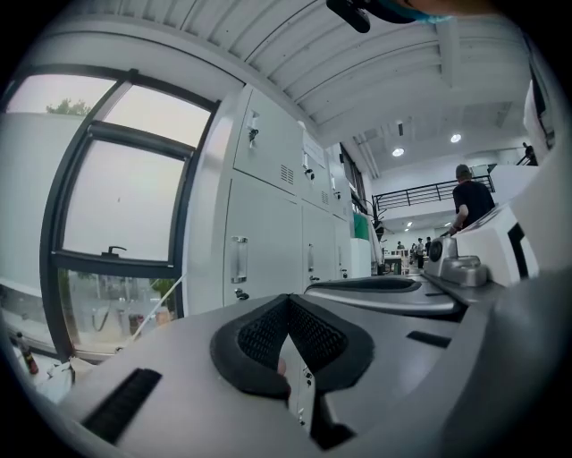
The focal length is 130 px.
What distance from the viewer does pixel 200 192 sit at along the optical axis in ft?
1.479

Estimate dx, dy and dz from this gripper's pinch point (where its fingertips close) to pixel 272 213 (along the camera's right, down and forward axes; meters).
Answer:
(-0.053, -0.097, 0.296)

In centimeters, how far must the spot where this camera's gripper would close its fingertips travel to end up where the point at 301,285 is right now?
38.6

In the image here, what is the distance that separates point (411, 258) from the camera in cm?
329.0

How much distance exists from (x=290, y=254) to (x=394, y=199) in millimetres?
7237

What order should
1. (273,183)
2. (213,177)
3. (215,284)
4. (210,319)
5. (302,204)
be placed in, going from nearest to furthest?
1. (210,319)
2. (215,284)
3. (213,177)
4. (273,183)
5. (302,204)

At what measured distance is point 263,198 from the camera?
1.274 feet

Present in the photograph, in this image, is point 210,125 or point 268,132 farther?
point 210,125

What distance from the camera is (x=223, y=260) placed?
11.12 inches

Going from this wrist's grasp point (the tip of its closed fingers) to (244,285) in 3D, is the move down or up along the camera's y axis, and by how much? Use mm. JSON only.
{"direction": "down", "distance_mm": 89}

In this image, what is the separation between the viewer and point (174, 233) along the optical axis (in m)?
0.720

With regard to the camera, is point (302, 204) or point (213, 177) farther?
point (302, 204)

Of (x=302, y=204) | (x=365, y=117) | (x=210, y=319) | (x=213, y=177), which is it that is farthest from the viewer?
(x=365, y=117)

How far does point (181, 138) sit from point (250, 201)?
3.562 ft

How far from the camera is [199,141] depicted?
86.0 centimetres

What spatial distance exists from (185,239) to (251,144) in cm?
72.4

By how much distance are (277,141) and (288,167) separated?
112mm

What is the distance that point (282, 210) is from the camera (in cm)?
44.2

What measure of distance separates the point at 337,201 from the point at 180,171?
1.112 meters

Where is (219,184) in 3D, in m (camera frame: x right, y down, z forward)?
(-0.162, -0.103, 0.296)

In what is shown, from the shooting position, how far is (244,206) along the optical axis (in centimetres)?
33.9

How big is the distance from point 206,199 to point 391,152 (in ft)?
23.052

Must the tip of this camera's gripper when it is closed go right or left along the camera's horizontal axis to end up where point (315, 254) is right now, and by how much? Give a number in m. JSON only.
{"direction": "right", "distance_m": 0.108}

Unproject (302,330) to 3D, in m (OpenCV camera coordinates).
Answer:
(0.011, 0.073, 0.081)

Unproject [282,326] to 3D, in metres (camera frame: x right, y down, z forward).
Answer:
(-0.003, 0.076, 0.091)

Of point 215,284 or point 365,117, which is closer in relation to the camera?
point 215,284

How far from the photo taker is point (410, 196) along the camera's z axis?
190.15 inches
